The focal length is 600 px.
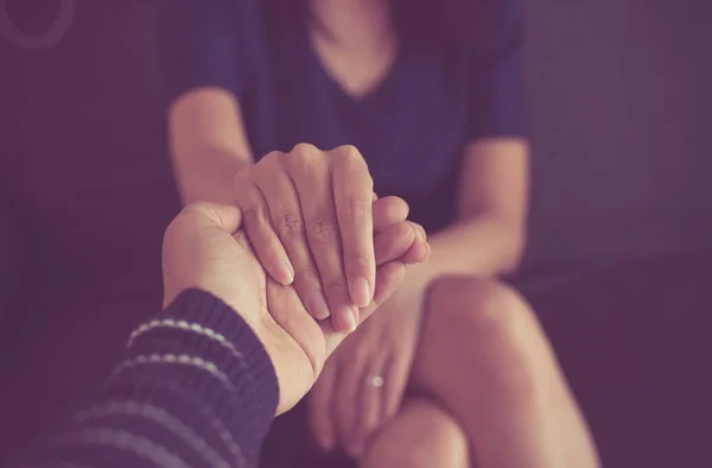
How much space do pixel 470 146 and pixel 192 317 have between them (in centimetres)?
51

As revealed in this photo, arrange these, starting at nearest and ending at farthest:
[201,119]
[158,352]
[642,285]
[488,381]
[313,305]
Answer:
[158,352] < [313,305] < [488,381] < [201,119] < [642,285]

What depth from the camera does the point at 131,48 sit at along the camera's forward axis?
0.87m

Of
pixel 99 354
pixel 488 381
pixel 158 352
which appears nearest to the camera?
pixel 158 352

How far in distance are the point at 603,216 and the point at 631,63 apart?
25cm

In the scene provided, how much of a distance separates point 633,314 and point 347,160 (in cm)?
59

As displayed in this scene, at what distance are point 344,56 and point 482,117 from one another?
0.61ft

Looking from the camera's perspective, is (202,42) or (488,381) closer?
(488,381)

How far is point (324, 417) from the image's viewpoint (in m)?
0.54

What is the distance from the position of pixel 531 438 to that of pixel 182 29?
534mm

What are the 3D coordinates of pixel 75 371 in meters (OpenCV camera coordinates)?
(-0.35, 0.17, 0.74)

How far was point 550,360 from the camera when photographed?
1.71 feet

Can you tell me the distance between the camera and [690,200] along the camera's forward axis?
1.04 metres

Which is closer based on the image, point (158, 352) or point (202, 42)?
point (158, 352)

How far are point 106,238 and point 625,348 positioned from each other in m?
0.75

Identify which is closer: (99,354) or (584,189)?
(99,354)

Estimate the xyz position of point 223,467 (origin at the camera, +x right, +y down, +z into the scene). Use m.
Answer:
(-0.07, 0.12, 0.30)

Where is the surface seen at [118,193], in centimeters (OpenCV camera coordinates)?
(-36, -6, 89)

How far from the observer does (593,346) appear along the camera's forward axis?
78cm

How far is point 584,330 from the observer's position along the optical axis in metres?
0.80

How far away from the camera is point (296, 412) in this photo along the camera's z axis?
55 centimetres

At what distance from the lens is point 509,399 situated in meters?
0.48

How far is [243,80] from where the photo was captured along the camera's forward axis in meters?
0.68
